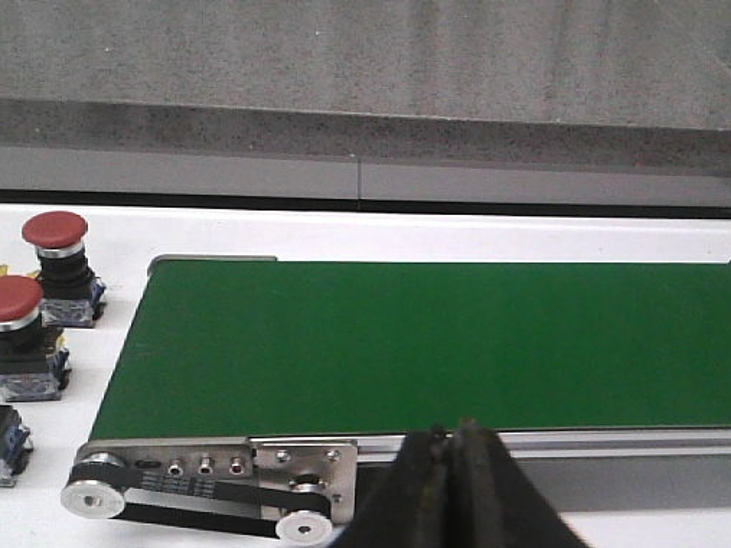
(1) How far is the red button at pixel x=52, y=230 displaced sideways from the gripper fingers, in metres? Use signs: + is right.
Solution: -0.251
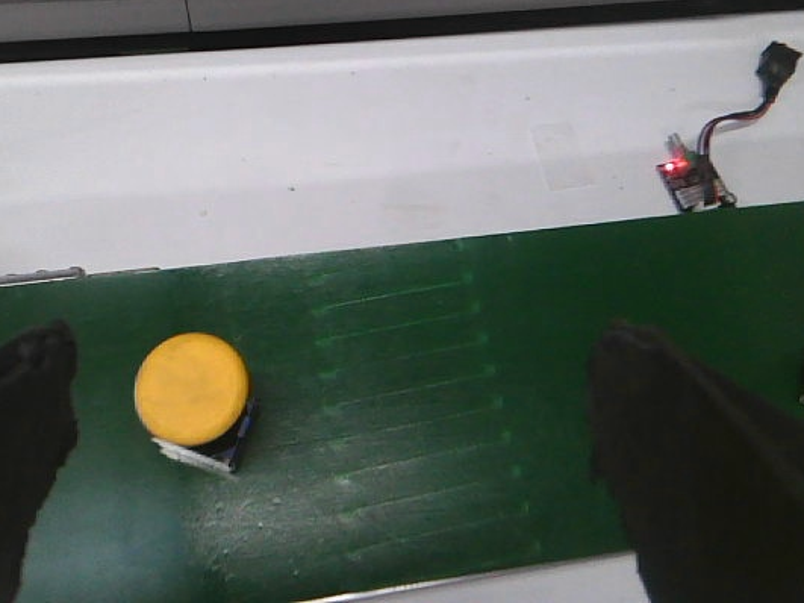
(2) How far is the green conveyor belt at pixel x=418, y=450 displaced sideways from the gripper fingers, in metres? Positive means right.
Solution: +0.038
